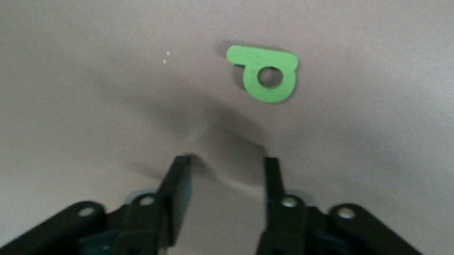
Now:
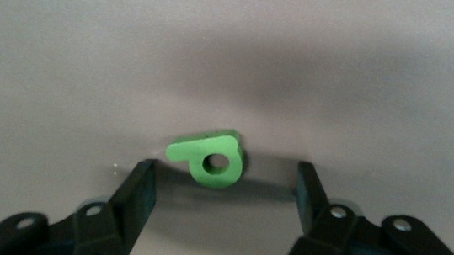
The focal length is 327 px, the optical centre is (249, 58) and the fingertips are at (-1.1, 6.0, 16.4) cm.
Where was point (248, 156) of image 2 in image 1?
[299, 82]
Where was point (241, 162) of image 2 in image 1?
[294, 81]
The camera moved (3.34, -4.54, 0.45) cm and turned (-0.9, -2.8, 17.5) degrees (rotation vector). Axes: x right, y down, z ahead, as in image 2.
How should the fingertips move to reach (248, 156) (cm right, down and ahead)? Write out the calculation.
In image 1: (299, 82)
Lens distortion: small
With the camera's turn undone = (299, 82) rotated by (0.9, 2.8, -17.5) degrees = (319, 58)
Disparity in y = 58 - 156 = -98 px
Pixels from centre = 58 - 58 = 0 px
Depth = (focal length · move down - pixels from centre · move ahead) / disparity = (327 · (-4.54) - 0 · 0.45) / (-98) = (-1484.58 - 0) / (-98) = -1484.58 / (-98) = 15.1 cm
Right of the camera = (x - centre x) · depth / focal length = (248 - 249) · 15.1 / 327 = 0.0 cm
Down from the camera = (y - centre y) · depth / focal length = (156 - 58) · 15.1 / 327 = 4.5 cm
From the fingertips = (right, down, depth) - fingertips = (0.0, 4.5, 15.1) - (-1.1, 6.0, 16.4) = (1.1, -1.5, -1.3) cm
Would closing now pinch that exact spot? maybe
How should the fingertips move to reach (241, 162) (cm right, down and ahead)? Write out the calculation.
In image 1: (294, 81)
Lens distortion: small
With the camera's turn undone = (294, 81) rotated by (0.9, 2.8, -17.5) degrees = (314, 59)
Disparity in y = 59 - 162 = -103 px
Pixels from centre = 59 - 58 = 1 px
Depth = (focal length · move down - pixels from centre · move ahead) / disparity = (327 · (-4.54) - 1 · 0.45) / (-103) = (-1484.58 - 0.45) / (-103) = -1485.03 / (-103) = 14.4 cm
Right of the camera = (x - centre x) · depth / focal length = (241 - 249) · 14.4 / 327 = -0.4 cm
Down from the camera = (y - centre y) · depth / focal length = (162 - 58) · 14.4 / 327 = 4.6 cm
From the fingertips = (right, down, depth) - fingertips = (-0.4, 4.6, 14.4) - (-1.1, 6.0, 16.4) = (0.7, -1.4, -2.0) cm
Would closing now pinch that exact spot? maybe
